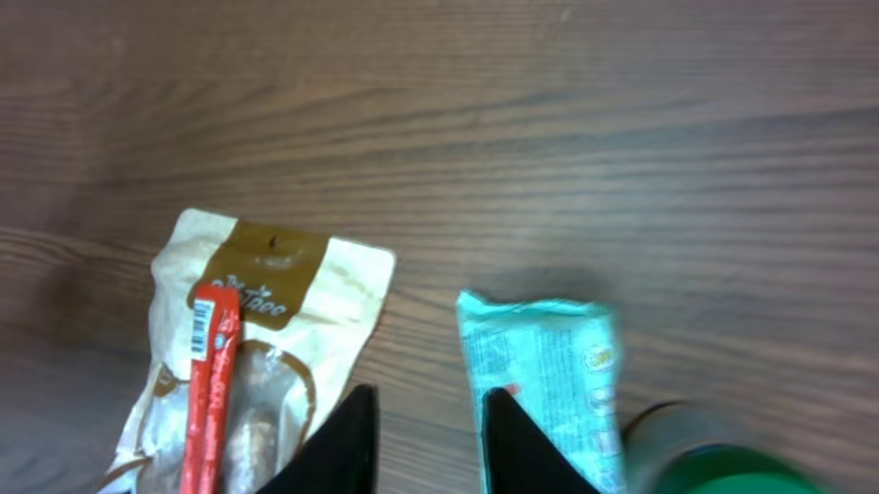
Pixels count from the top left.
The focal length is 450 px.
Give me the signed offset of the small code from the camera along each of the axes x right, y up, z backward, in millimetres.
(-130, -35, -247)
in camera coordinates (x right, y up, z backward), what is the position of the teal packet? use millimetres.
(50, -49, -209)
